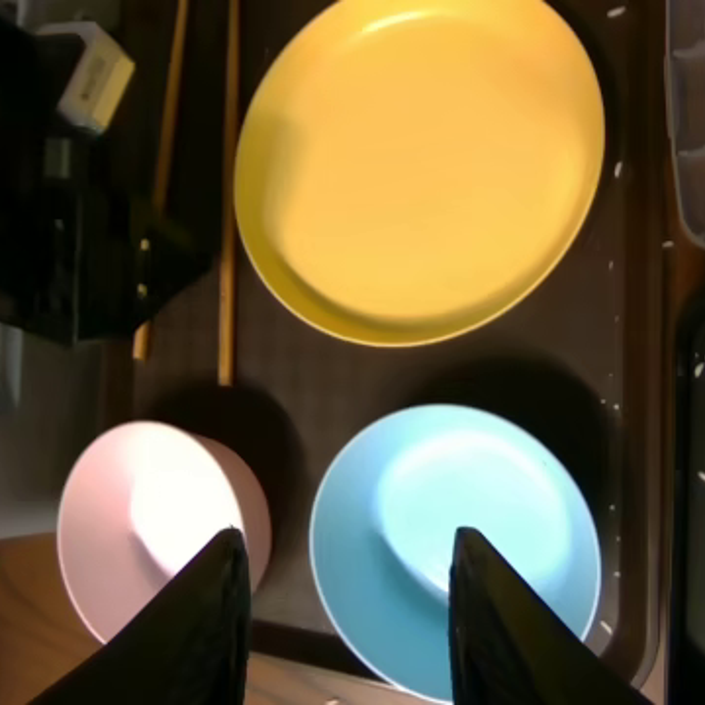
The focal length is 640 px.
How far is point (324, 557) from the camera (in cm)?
28.5
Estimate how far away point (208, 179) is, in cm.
37.3
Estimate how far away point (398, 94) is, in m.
0.328
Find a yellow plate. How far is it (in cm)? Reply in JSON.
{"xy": [422, 138], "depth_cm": 32.2}
